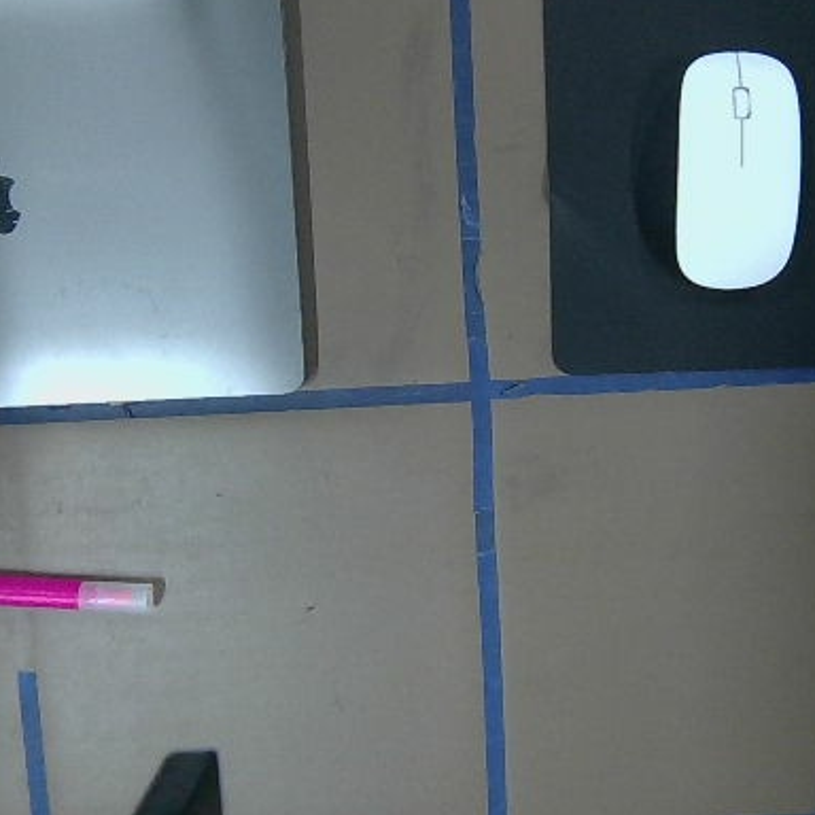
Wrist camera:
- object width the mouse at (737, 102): 6 cm.
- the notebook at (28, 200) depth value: 49 cm.
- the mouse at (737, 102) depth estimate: 47 cm.
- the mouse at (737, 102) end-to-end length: 11 cm.
